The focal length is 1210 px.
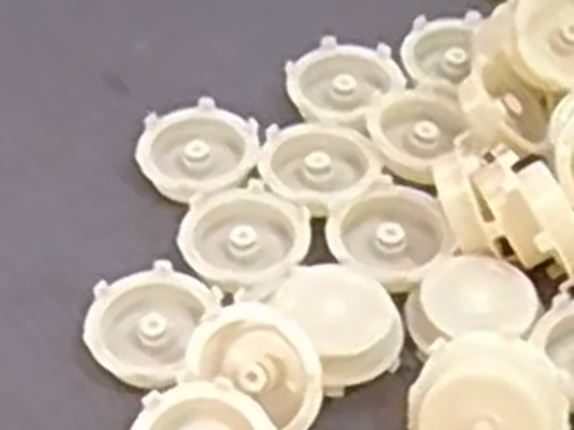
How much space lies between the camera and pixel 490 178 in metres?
0.526

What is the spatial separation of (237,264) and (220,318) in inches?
2.57

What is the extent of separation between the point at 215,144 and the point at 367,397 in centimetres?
17.1

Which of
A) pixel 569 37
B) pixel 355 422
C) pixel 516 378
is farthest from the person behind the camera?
pixel 569 37

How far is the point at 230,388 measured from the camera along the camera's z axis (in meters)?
0.474

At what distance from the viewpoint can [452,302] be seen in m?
0.518

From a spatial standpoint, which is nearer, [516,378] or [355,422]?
[516,378]

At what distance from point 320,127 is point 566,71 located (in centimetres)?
12.1

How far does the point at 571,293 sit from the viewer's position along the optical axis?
0.524 m

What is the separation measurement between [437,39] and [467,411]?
0.259 meters

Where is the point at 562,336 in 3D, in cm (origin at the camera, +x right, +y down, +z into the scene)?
(11.7, 5.2, 52.0)

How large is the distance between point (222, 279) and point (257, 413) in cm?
8.1

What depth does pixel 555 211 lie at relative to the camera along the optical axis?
0.525 meters

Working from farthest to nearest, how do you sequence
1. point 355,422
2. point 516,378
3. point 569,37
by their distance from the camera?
point 569,37 → point 355,422 → point 516,378

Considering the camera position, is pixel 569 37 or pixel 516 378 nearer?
pixel 516 378

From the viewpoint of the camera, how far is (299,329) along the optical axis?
0.476m

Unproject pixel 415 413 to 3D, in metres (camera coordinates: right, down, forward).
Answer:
(0.049, 0.076, 0.464)

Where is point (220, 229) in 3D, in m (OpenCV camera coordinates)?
(-0.032, 0.007, 0.570)

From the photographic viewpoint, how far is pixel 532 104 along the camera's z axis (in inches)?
23.63

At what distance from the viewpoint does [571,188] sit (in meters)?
0.528

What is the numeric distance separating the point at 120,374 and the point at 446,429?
0.453 ft

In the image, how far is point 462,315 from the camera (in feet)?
1.686

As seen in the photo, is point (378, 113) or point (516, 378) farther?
point (378, 113)
